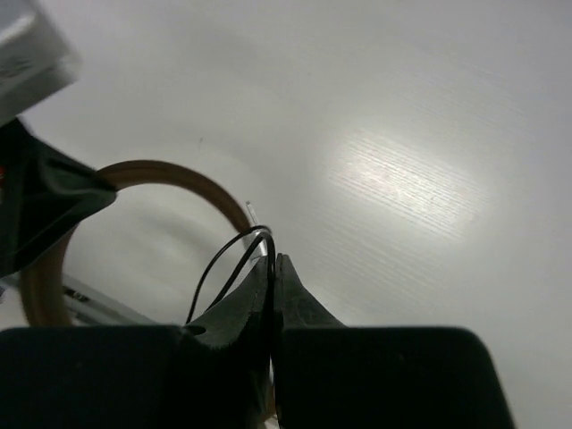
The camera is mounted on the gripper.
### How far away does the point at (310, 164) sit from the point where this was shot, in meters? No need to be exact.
0.37 meters

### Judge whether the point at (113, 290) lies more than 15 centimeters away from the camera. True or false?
True

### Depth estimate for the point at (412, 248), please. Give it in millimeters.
360 millimeters

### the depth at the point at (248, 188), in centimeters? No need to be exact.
37 centimeters

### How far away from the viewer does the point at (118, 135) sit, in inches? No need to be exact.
15 inches

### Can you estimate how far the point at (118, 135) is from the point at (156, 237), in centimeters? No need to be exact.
12 centimeters

